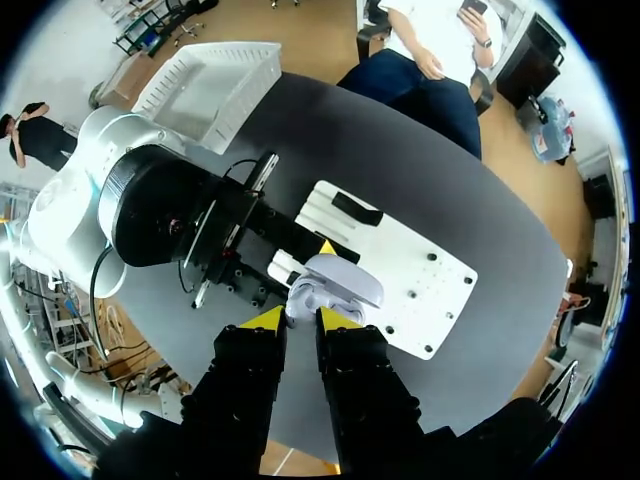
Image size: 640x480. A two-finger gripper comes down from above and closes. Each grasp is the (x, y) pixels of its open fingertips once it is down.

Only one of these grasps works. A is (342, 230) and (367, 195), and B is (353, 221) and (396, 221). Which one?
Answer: A

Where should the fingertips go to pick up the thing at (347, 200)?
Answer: [[348, 225], [362, 198]]

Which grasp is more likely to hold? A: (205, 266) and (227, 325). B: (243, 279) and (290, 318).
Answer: A

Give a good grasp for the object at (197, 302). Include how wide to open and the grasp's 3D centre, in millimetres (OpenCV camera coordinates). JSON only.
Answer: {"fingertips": [[205, 286], [225, 307]], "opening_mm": 28, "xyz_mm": [-84, 57, 173]}

